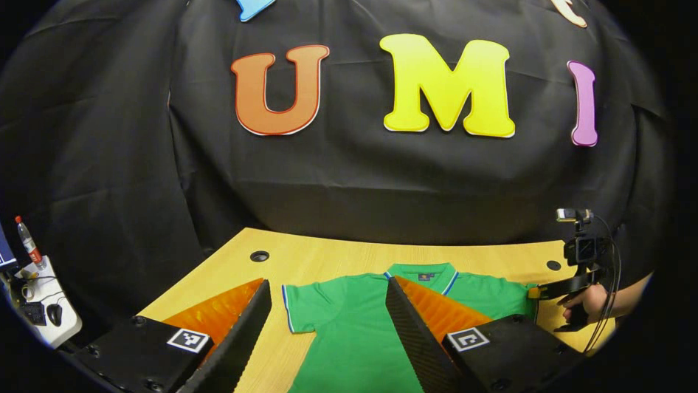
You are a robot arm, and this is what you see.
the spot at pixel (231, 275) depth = 47.2 centimetres.
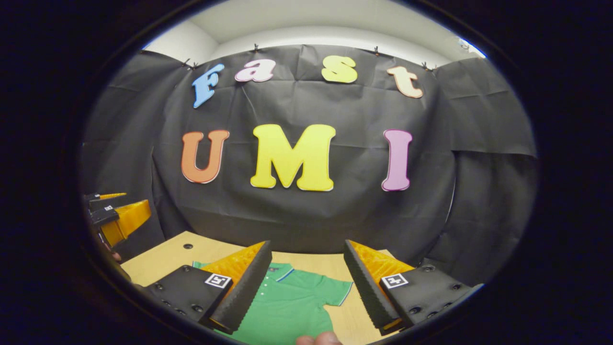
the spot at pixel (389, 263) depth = 8.4 centimetres.
